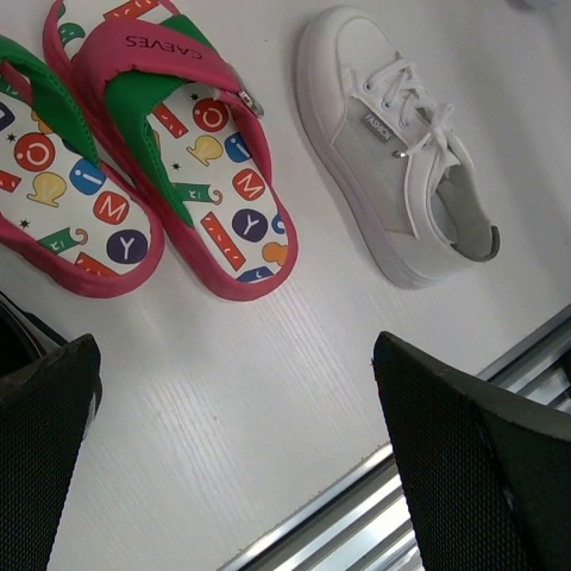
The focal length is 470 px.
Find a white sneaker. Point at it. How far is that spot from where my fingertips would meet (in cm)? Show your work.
Where the fingertips would meet: at (233, 344), depth ≈ 14.9 cm
White sneaker: at (376, 127), depth ≈ 34.9 cm
Forward = object depth - fingertip depth = 34.9 - 14.9 = 20.0 cm
Right of the fingertips ≈ 10.5 cm
Down from the fingertips ≈ -13.9 cm
Total distance = sqrt(forward^2 + right^2 + down^2) = sqrt(20.0^2 + 10.5^2 + (-13.9)^2) = 26.5 cm
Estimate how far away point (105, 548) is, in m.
0.333
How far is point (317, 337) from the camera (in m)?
0.387
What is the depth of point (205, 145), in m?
0.337
